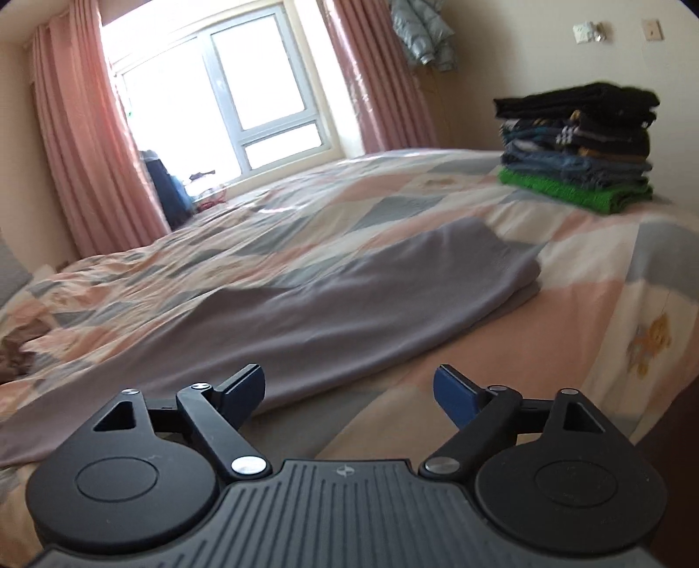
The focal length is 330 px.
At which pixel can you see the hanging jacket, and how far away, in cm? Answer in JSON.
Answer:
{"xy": [421, 32], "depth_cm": 140.7}

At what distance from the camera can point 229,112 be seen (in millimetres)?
2386

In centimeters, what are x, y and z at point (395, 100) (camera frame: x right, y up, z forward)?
(31.4, 128.3, 183.9)

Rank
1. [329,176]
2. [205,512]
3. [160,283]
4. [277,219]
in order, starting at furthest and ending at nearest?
[329,176] > [277,219] > [160,283] > [205,512]

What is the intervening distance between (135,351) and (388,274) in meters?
0.320

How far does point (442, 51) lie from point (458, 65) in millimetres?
211

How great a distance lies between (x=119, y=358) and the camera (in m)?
0.343

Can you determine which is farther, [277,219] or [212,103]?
[212,103]

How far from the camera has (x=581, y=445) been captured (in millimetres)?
54

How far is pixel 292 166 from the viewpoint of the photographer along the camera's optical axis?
8.728 ft

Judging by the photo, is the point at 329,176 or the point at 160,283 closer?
the point at 160,283

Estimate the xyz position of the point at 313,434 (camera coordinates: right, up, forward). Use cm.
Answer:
(-2.4, -9.7, 21.3)

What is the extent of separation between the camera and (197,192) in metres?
2.342

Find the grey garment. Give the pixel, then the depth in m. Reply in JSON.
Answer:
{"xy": [305, 315], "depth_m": 0.322}

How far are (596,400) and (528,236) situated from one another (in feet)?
0.793

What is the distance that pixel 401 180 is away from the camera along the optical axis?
27.22 inches

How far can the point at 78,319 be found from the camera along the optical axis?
0.778 meters

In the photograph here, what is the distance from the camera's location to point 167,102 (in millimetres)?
2163

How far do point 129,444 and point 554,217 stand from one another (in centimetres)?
49.8
